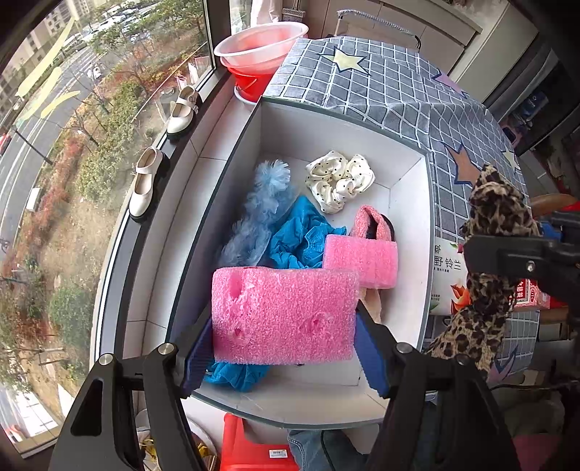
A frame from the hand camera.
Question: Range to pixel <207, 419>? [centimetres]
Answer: 64.5 centimetres.

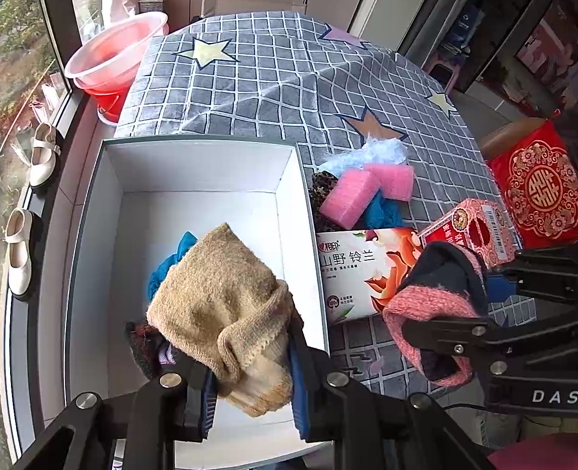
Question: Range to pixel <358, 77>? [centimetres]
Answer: 52.9 centimetres.

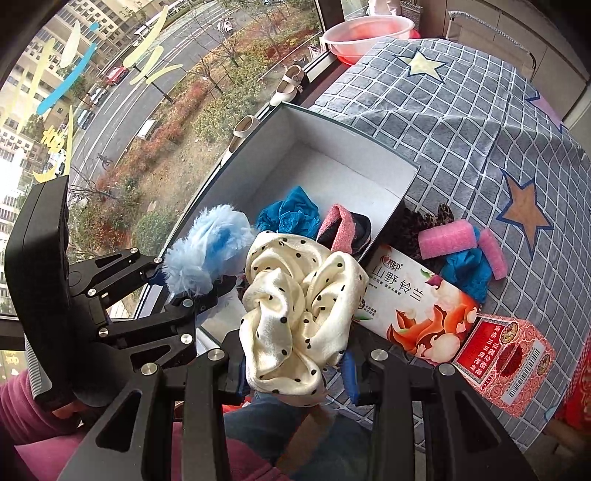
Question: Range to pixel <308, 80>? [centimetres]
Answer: 79.9 centimetres.

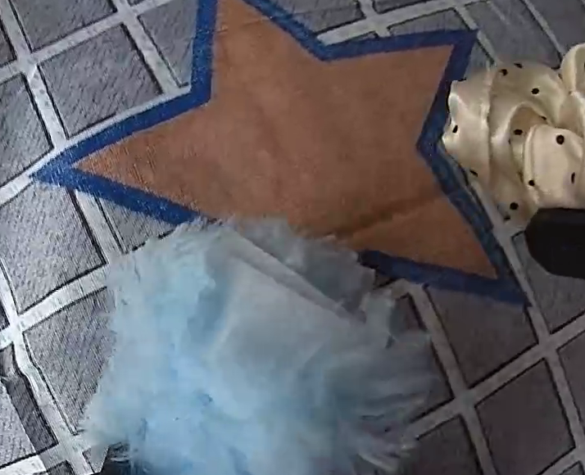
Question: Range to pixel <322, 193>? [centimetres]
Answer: 15.5 centimetres.

